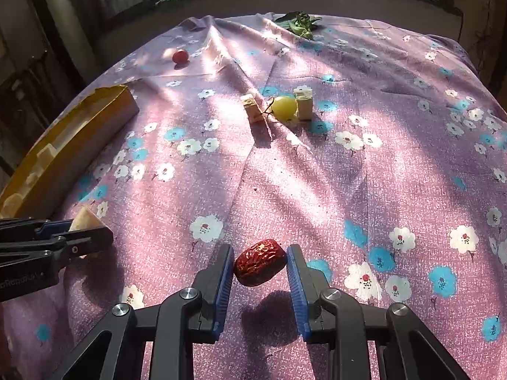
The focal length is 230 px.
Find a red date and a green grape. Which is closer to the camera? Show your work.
Red date: pixel (259, 261), depth ≈ 11.2 cm
Green grape: pixel (284, 107), depth ≈ 20.5 cm
Comparison: 11.2 < 20.5
Answer: red date
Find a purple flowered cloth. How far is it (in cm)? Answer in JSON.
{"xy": [389, 174], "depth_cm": 16.2}
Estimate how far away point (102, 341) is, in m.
0.049
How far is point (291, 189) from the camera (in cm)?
16.4
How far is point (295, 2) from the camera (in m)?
0.876
